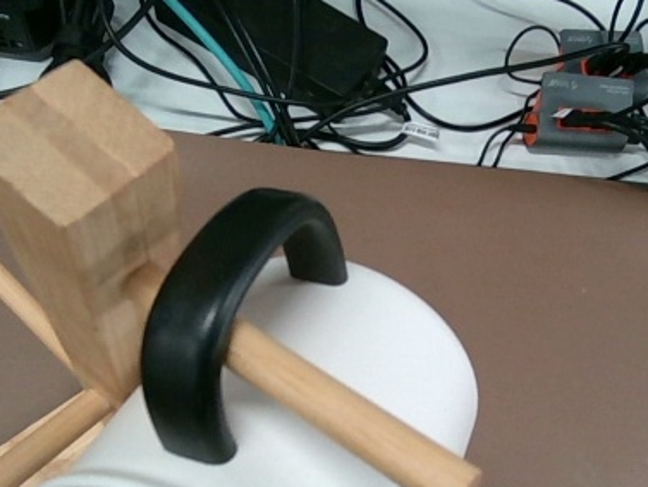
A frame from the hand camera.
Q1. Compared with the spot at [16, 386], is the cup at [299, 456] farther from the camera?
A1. Nope.

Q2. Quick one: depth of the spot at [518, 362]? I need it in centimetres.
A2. The depth is 49.0 centimetres.

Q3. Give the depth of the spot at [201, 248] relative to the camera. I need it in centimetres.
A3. Looks like 12.6 centimetres.

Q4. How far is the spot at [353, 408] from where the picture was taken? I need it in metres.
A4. It's 0.121 metres away.

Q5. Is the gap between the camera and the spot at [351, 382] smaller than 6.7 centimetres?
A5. Nope.

